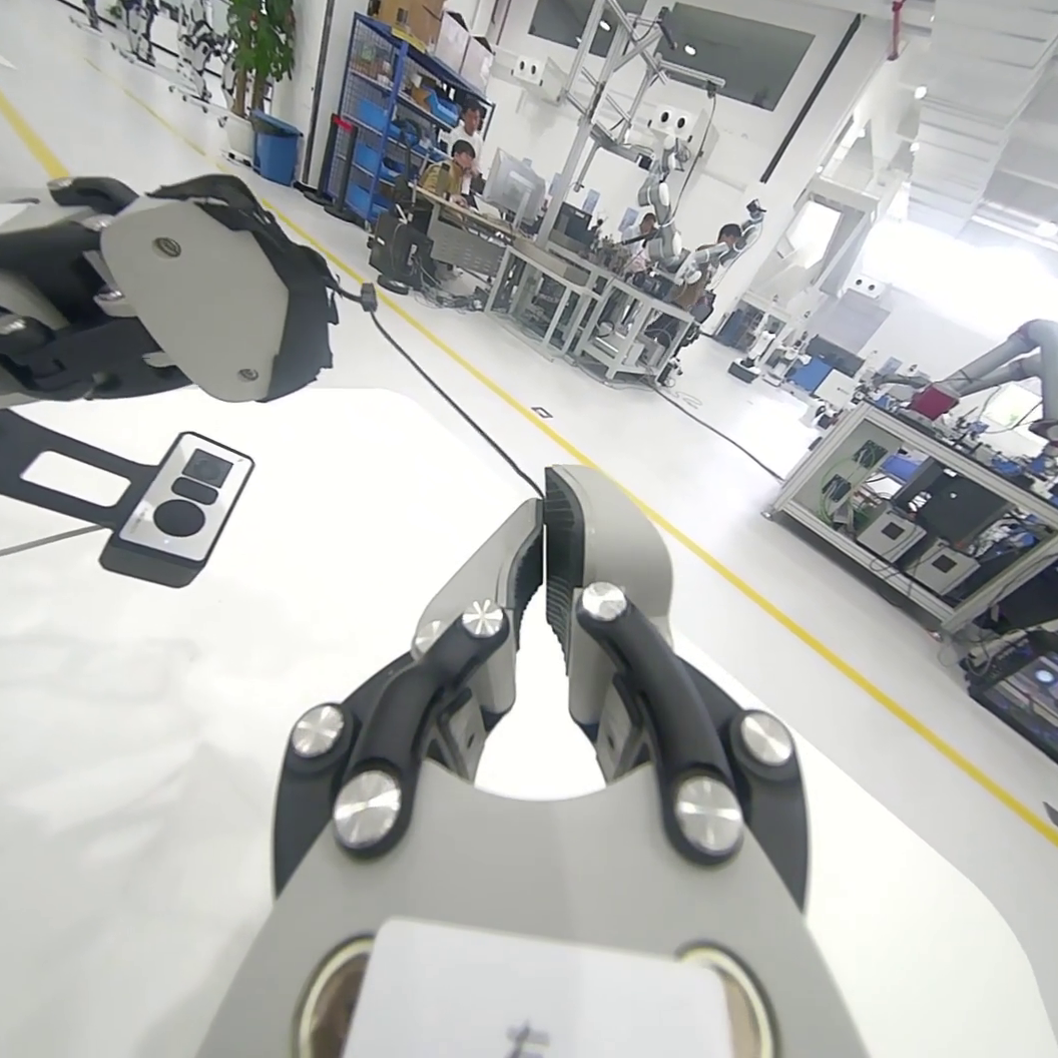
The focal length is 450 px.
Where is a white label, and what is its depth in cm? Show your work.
Position in the image: (443, 990)
Opposite edges: (363, 988), (721, 988)
Span in pixels = 721 − 363 = 358 px
Real span ≈ 3.6 cm
Depth = focal length × real span / span in pixels = 450 × 3.6 / 358 = 4.5 cm
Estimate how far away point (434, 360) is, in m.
2.754
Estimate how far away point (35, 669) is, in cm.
27.0
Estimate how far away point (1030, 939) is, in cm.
124.6
